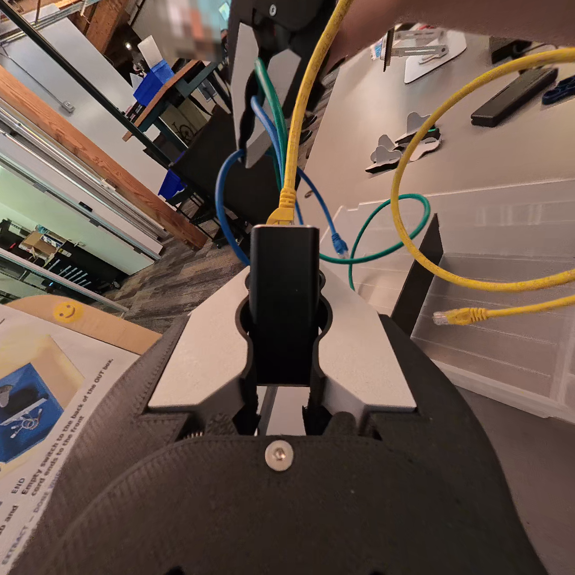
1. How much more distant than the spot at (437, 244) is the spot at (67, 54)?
135.6 inches
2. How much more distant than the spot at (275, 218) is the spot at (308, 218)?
21.2 inches
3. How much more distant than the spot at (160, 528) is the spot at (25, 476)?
6.9 inches
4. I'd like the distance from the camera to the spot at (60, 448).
9.2 inches
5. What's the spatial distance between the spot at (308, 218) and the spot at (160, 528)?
25.8 inches
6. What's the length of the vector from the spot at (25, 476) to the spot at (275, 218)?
12.8 inches
